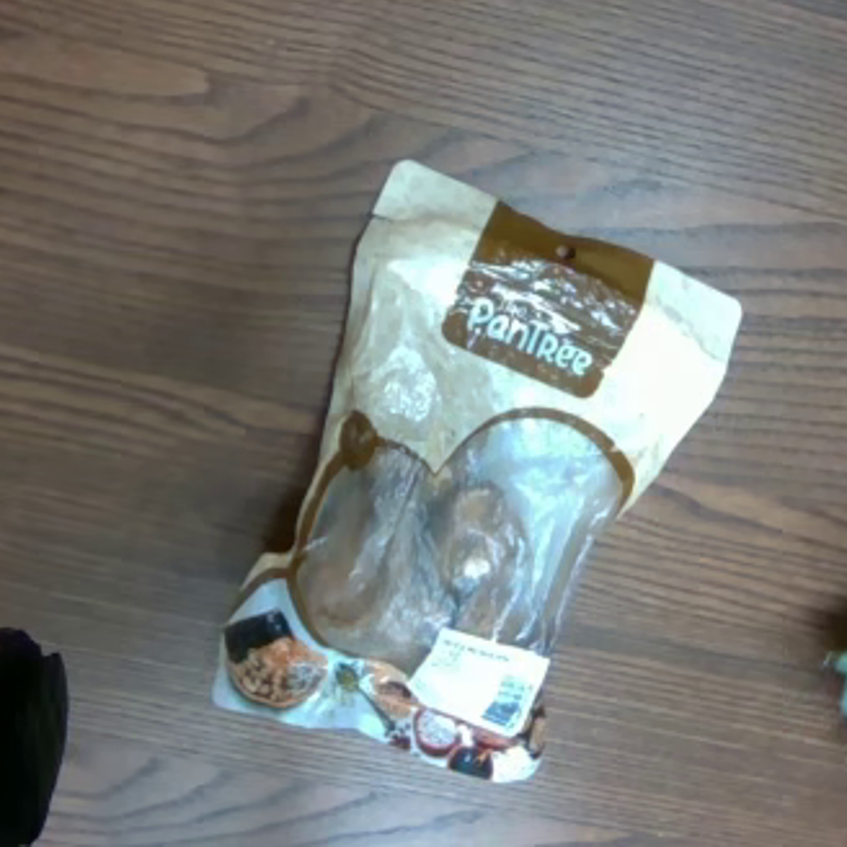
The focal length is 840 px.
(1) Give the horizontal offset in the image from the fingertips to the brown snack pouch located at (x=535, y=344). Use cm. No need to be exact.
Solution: right 3 centimetres
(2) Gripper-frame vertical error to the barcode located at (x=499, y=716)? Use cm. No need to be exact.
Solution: down 19 centimetres
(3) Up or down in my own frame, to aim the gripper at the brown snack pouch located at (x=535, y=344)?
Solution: down
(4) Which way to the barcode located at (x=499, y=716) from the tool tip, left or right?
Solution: right
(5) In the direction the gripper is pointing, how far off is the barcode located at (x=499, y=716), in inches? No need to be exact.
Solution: about 7 inches
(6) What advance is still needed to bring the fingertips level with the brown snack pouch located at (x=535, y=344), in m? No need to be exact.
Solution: about 0.24 metres
